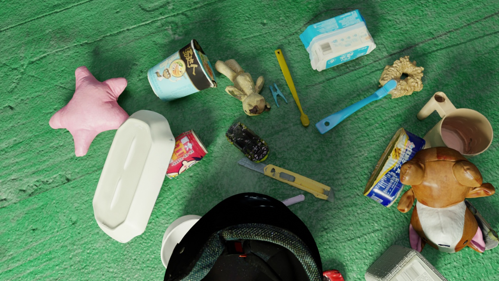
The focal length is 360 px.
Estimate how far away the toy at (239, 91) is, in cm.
76.2
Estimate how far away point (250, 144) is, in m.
0.721
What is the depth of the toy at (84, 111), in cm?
77.7
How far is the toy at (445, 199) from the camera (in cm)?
59.3
